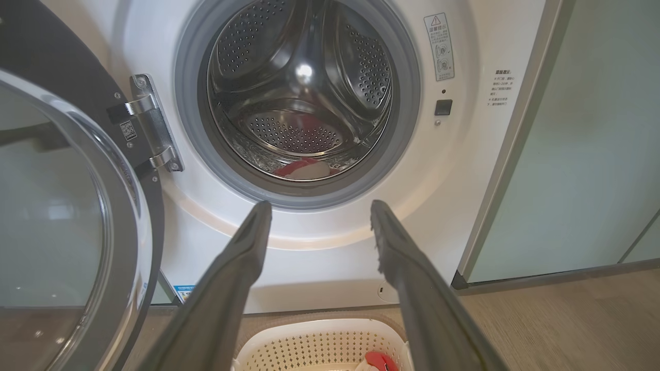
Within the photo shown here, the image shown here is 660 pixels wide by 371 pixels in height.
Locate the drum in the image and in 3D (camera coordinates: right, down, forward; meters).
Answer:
(303, 103), at (-0.033, -0.106, 0.358)

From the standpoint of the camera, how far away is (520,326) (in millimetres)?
574

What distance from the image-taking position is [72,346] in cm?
22.0

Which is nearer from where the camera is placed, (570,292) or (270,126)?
(270,126)

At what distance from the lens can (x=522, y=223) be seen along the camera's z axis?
0.485 meters

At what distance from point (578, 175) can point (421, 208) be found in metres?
0.289

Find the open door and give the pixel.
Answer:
(66, 217)

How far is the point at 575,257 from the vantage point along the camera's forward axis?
0.567 m

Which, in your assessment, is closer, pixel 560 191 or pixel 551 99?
pixel 551 99

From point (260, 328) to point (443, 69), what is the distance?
509 mm

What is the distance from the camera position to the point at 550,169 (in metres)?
0.419

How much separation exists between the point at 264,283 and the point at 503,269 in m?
0.531

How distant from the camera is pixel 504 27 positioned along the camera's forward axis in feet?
0.958

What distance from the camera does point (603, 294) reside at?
627 millimetres

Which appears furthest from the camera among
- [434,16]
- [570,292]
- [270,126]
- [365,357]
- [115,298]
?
[570,292]

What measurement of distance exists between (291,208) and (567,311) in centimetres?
73.0

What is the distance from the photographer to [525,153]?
1.303ft

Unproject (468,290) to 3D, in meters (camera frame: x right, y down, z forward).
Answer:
(0.366, 0.289, 0.651)

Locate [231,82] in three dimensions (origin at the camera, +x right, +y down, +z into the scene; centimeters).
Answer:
(-12.7, -12.8, 33.6)
